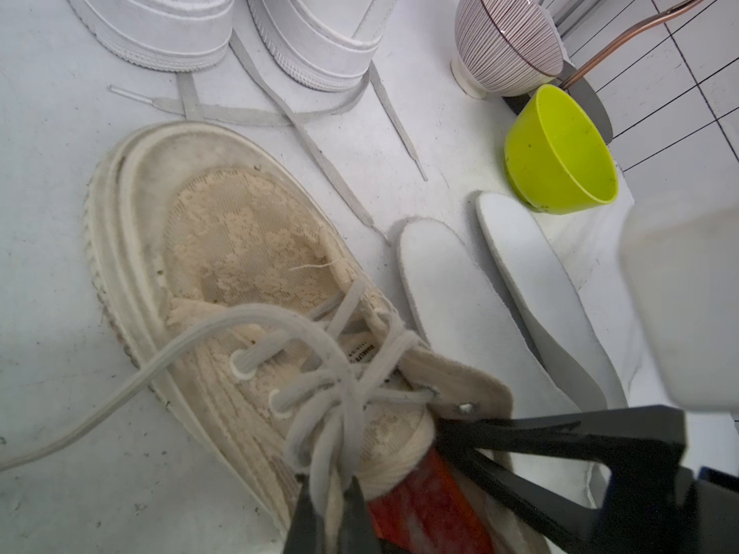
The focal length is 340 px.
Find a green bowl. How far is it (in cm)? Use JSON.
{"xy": [561, 168], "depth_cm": 26.7}
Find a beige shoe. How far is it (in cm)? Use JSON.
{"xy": [231, 278], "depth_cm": 12.7}
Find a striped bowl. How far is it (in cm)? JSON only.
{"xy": [487, 43], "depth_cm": 28.2}
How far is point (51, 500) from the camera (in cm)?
11.2
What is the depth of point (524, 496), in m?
0.133
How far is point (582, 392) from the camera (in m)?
0.229
